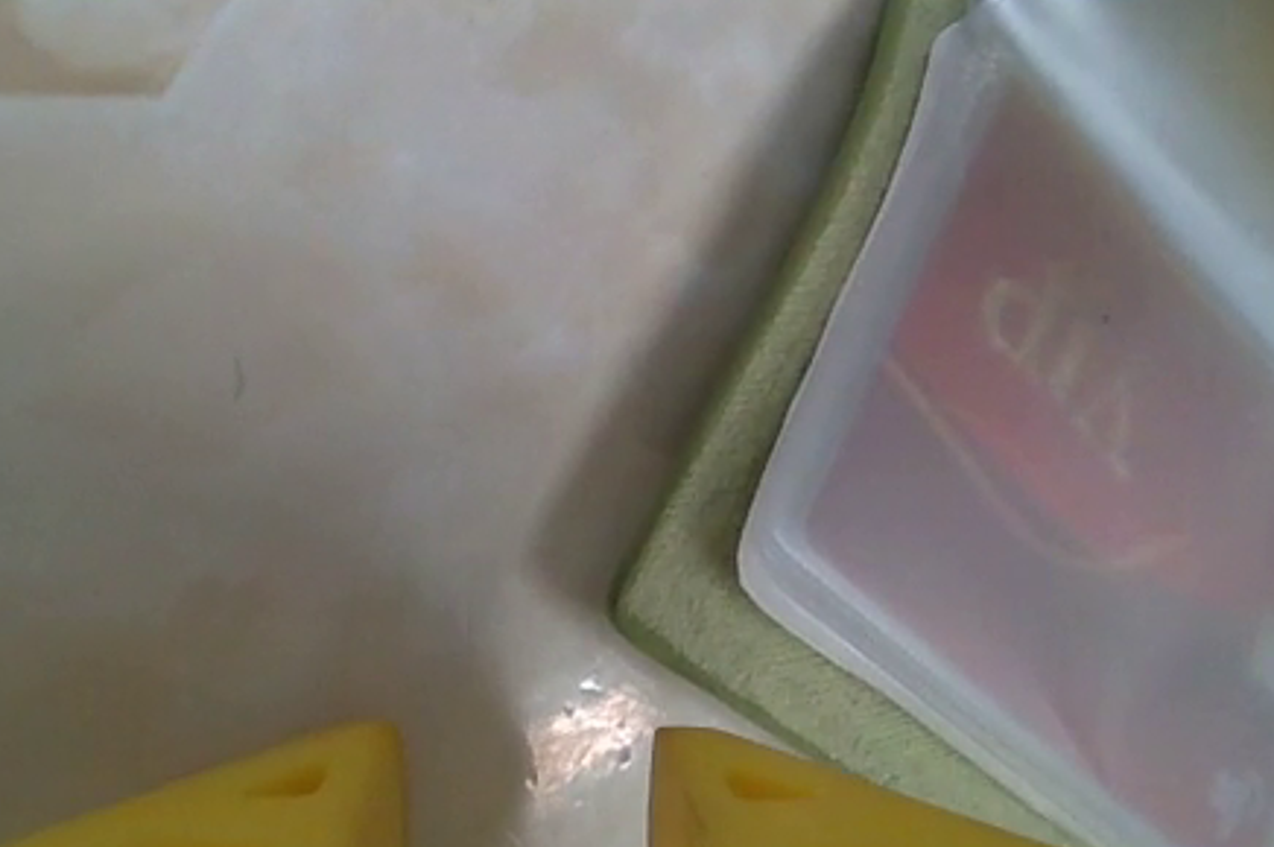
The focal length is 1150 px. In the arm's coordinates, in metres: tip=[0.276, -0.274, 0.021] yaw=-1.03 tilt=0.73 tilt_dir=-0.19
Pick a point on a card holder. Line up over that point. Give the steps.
Card holder: at (758, 530)
Spot straight below the gripper: (485, 760)
Offset right in the image ≈ 0.020 m
Offset up in the image ≈ 0.020 m
Image right, in the arm's axes = (cos(yaw), sin(yaw)) = (cos(-1.03), sin(-1.03)) = (0.515, -0.857)
Image up, in the arm's axes = (-sin(yaw), cos(yaw)) = (0.857, 0.515)
Move = offset right × image right + offset up × image up = 0.020 × (0.515, -0.857) + 0.020 × (0.857, 0.515) = (0.027, -0.007) m
Target = tip + move = (0.276, -0.274) + (0.027, -0.007) = (0.303, -0.281) m
Length of the move = √(0.027² + (-0.007)²) = 0.028 m
Lined up before the move (within 0.02 m)? 0.028 ≥ 0.02, so no
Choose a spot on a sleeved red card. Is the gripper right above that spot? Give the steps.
Sleeved red card: at (1079, 500)
Spot straight below the gripper: (485, 760)
Offset right in the image ≈ 0.063 m
Offset up in the image ≈ 0.022 m
Image right, in the arm's axes = (cos(yaw), sin(yaw)) = (cos(-1.03), sin(-1.03)) = (0.515, -0.857)
Image up, in the arm's axes = (-sin(yaw), cos(yaw)) = (0.857, 0.515)
Move = offset right × image right + offset up × image up = 0.063 × (0.515, -0.857) + 0.022 × (0.857, 0.515) = (0.051, -0.043) m
Target = tip + move = (0.276, -0.274) + (0.051, -0.043) = (0.327, -0.317) m
Length of the move = √(0.051² + (-0.043)²) = 0.067 m
Lined up (within 0.02 m)? 0.067 ≥ 0.02, so no
